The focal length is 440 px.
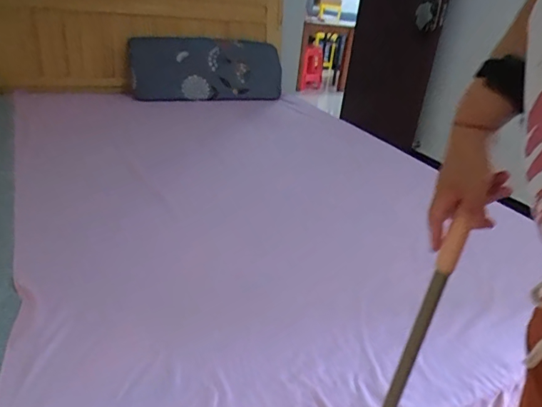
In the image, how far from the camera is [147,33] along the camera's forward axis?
59.19 inches

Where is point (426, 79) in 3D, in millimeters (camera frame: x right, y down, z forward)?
(966, -767, 2704)

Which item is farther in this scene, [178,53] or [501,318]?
[178,53]

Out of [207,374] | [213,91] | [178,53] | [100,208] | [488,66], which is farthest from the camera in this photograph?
[213,91]

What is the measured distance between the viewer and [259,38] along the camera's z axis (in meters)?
1.961

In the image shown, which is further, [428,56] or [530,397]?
[428,56]

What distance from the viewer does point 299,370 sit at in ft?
2.298

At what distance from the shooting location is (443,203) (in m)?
0.494

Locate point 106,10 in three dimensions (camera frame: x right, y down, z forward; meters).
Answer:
(-0.452, -0.530, 1.198)

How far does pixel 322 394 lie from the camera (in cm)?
67.1

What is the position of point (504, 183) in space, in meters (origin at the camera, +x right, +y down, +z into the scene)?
(0.259, -0.023, 0.484)

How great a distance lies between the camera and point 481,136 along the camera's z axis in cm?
46.0

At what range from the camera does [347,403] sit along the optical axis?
0.655 m

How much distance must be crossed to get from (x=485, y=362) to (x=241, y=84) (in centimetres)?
156.7

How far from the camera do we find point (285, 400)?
66.0 cm

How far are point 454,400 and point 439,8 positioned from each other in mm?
2391

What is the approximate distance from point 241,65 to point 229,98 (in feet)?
0.518

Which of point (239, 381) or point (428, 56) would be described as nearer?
point (239, 381)

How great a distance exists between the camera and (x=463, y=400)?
0.694 m

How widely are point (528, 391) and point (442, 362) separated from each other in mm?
156

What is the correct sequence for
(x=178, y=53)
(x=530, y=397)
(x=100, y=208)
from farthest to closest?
(x=178, y=53) → (x=100, y=208) → (x=530, y=397)

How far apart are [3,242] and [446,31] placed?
98.81 inches

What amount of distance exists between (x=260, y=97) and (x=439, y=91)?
127.8 cm
